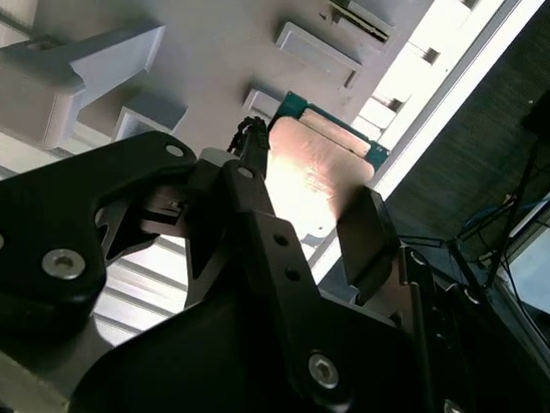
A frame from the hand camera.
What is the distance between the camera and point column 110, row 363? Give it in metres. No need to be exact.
0.06 metres
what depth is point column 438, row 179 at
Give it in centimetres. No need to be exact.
124 centimetres
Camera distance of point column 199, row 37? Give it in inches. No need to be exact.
10 inches
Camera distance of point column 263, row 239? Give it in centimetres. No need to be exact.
9 centimetres
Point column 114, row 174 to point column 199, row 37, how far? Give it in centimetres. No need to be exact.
20 centimetres
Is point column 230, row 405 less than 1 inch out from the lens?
no
